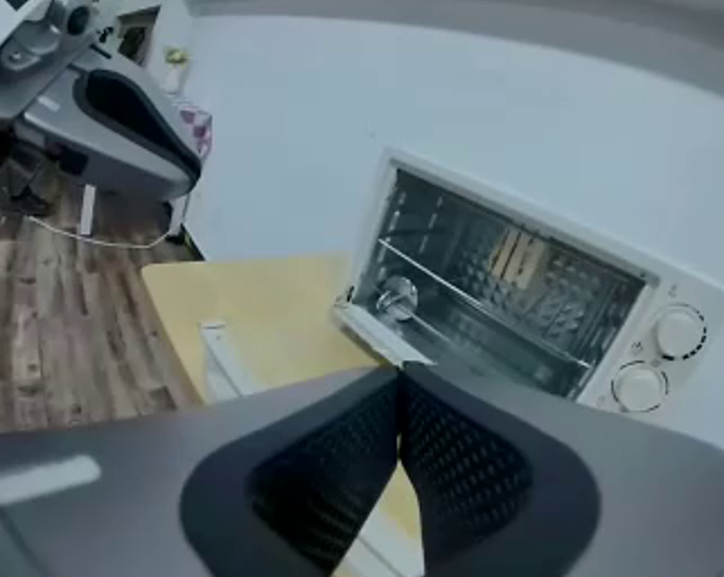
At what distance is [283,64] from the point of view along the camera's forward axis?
1213mm

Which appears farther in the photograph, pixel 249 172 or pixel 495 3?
pixel 249 172

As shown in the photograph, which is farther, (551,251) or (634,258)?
(551,251)

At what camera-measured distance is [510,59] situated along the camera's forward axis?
24.30 inches

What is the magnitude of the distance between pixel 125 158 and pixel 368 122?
895 millimetres

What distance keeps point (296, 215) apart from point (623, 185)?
1.01 meters

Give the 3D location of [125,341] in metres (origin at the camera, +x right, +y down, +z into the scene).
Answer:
(-0.897, 0.235, 1.213)

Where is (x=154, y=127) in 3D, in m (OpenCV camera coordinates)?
(-0.142, -0.100, 0.195)

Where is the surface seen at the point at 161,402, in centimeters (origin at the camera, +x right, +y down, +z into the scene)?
(-65.6, 39.5, 107.6)

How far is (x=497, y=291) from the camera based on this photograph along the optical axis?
1.926 ft

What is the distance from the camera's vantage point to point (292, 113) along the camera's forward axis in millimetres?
1188

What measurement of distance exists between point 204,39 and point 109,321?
1869mm

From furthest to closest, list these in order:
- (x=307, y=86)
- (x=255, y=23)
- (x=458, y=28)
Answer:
(x=255, y=23), (x=307, y=86), (x=458, y=28)

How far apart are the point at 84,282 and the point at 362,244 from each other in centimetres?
151.9

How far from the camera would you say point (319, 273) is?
2.082 ft

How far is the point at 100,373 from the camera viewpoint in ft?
3.46

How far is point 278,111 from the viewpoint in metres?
1.25

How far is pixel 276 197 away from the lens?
4.233 feet

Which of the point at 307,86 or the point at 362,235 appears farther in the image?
the point at 307,86

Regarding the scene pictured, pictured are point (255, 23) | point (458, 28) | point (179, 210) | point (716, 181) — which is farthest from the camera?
point (179, 210)

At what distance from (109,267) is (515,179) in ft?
5.89

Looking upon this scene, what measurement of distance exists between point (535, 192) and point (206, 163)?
1749 mm

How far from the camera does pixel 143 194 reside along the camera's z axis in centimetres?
17.8
